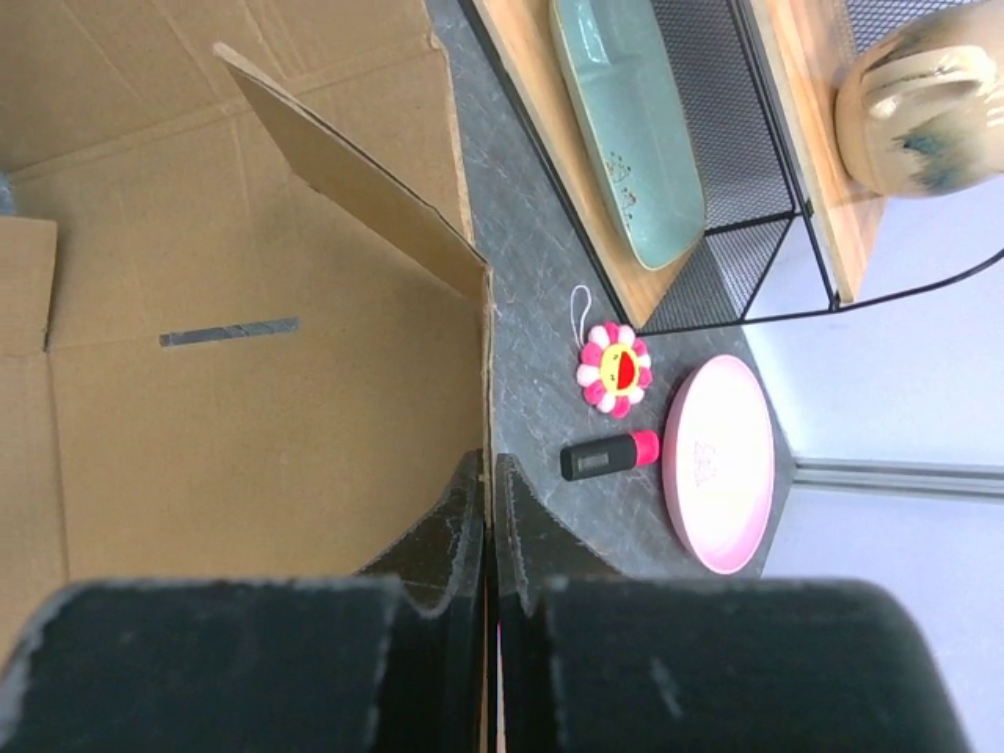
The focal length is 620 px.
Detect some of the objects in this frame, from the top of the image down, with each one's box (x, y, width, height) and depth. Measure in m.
1. ceramic jar: [835, 0, 169, 196]; 0.322 m
2. black metal shelf rack: [461, 0, 543, 334]; 0.538 m
3. green tray: [551, 0, 155, 270]; 0.458 m
4. flower keychain: [569, 286, 84, 133]; 0.456 m
5. pink plate: [662, 356, 113, 218]; 0.591 m

